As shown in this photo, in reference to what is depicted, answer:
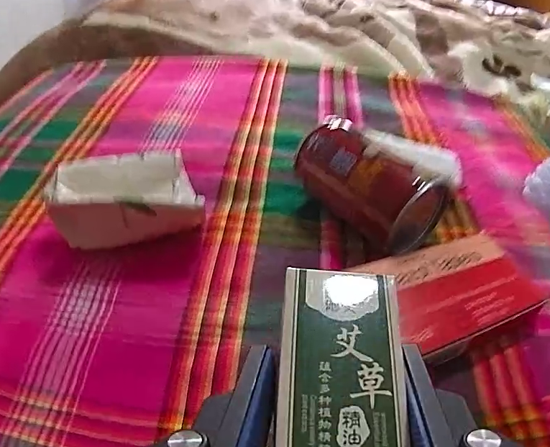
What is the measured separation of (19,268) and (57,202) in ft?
0.156

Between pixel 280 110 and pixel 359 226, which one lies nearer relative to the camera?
pixel 359 226

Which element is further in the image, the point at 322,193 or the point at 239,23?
the point at 239,23

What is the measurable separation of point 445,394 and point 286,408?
0.036 metres

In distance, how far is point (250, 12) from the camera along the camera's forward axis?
2.723 ft

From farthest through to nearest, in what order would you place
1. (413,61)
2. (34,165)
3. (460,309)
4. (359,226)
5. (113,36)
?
1. (413,61)
2. (113,36)
3. (34,165)
4. (359,226)
5. (460,309)

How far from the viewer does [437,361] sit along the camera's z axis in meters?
0.185

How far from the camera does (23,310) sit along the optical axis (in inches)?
7.90

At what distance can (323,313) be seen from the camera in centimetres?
10.8

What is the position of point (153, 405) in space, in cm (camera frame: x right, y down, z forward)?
(-5.3, 7.5, 17.0)

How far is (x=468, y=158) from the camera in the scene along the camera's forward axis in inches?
13.35

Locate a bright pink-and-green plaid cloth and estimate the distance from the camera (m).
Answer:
[68, 312], 0.203 m

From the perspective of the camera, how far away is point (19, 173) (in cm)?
29.1

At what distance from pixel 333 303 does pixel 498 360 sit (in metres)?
0.132

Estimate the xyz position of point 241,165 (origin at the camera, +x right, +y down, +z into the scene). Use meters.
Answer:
(-0.024, -0.041, 0.308)

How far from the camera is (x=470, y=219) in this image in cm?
27.7

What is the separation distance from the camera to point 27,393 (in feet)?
0.545

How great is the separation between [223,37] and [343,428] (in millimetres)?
683
